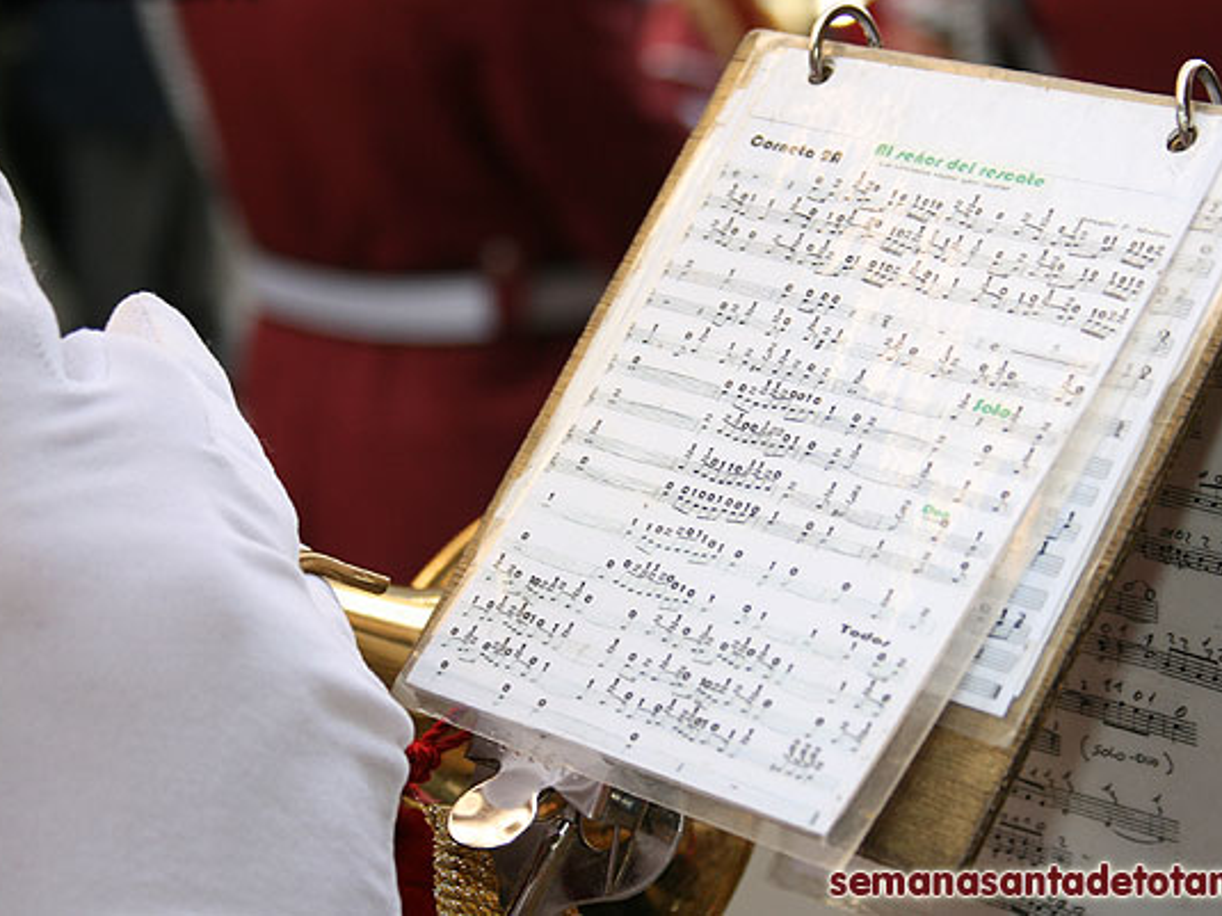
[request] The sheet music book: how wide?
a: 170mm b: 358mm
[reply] a
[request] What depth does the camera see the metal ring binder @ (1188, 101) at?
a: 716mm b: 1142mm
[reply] a
